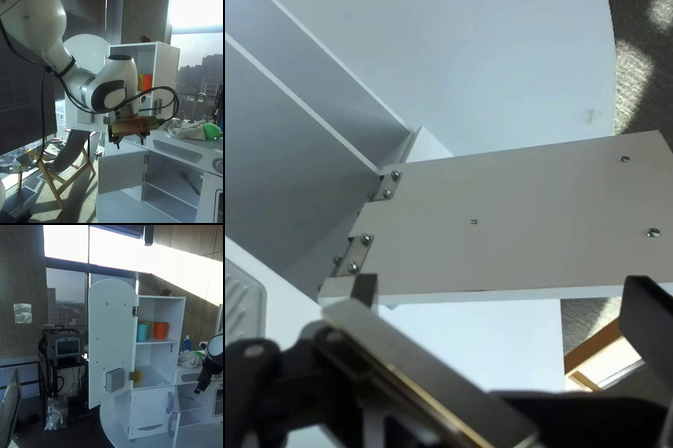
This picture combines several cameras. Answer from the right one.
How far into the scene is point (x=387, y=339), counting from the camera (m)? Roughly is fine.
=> About 0.10 metres.
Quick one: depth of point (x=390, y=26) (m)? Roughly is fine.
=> About 0.53 metres.
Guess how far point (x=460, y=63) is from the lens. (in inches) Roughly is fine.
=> About 21 inches.
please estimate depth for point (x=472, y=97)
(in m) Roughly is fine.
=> About 0.56 metres.
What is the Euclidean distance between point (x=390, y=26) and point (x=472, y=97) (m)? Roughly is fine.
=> About 0.13 metres.
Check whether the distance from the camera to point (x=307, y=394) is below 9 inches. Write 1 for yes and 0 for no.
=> 1
